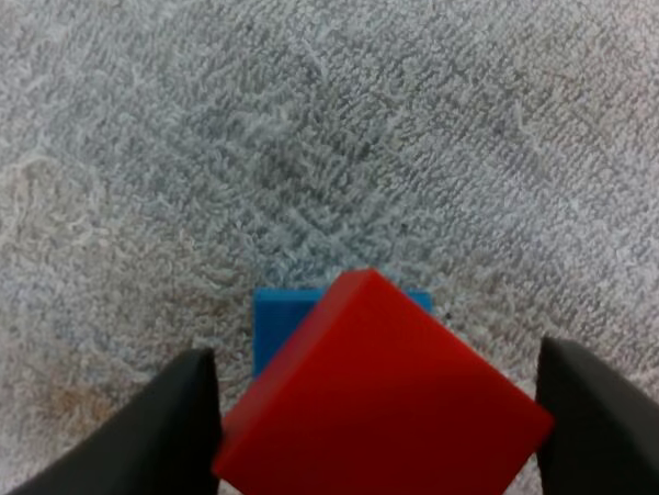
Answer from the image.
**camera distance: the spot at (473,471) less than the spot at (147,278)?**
Yep.

